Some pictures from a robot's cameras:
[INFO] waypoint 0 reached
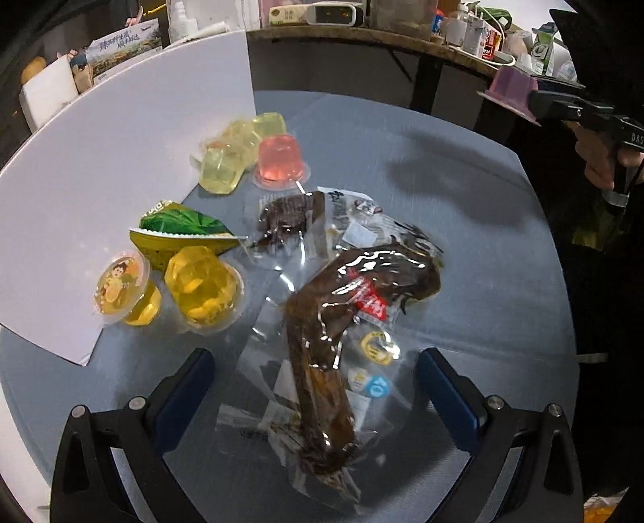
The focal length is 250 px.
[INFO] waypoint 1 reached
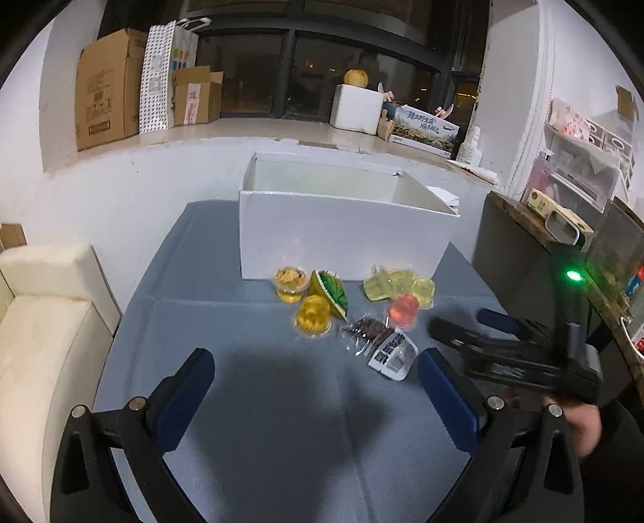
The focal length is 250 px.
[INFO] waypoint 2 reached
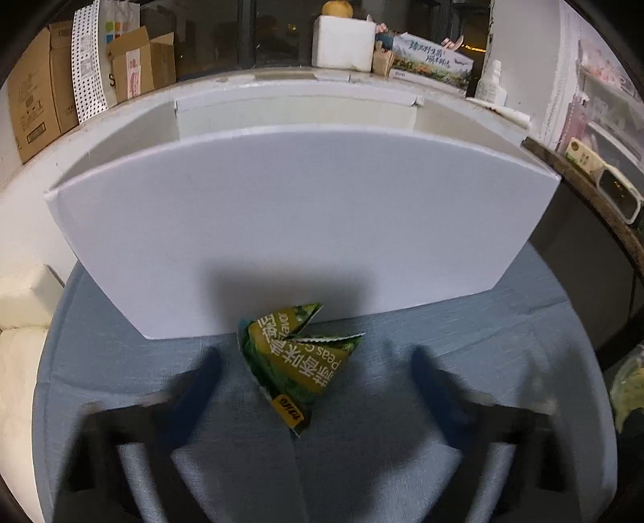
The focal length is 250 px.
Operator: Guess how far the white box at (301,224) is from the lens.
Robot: 92 mm.
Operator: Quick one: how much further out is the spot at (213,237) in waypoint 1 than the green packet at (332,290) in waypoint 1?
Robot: 99 mm.
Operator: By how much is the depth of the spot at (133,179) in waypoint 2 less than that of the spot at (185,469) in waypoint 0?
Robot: 22 mm.
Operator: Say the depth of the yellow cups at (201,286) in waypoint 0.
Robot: 112 mm.
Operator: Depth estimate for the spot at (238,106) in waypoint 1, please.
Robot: 815 mm.
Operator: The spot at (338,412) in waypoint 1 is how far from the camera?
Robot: 200 mm.
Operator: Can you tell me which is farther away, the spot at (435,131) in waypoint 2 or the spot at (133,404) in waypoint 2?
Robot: The spot at (435,131) in waypoint 2.
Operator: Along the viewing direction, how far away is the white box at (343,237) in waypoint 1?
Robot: 290 mm.
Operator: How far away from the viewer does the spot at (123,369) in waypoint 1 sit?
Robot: 182 mm.
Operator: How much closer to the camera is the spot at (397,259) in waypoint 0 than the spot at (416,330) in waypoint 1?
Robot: 169 mm.
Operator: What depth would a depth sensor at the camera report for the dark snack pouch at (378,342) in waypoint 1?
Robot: 249 mm.
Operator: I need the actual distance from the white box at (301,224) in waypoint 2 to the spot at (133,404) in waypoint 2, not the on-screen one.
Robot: 150 mm.
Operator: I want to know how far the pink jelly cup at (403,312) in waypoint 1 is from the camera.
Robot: 286 mm.
